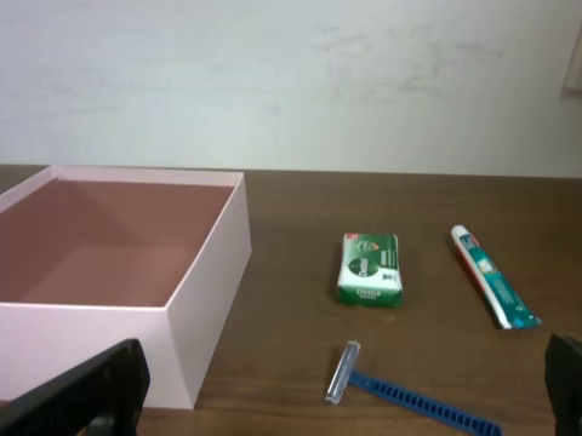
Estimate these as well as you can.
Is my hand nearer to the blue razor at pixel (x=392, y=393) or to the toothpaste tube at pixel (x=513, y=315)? the blue razor
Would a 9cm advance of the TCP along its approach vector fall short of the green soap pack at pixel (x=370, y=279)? yep
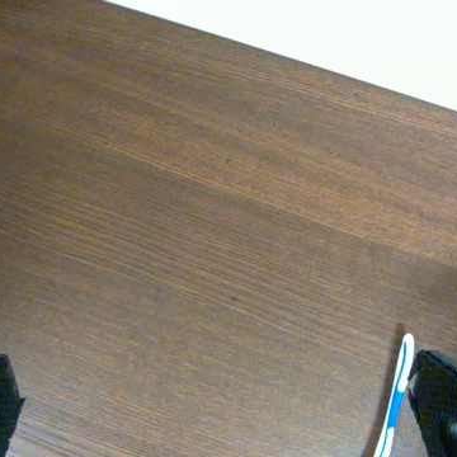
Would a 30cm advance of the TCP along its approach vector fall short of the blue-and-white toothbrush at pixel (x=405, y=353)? nope
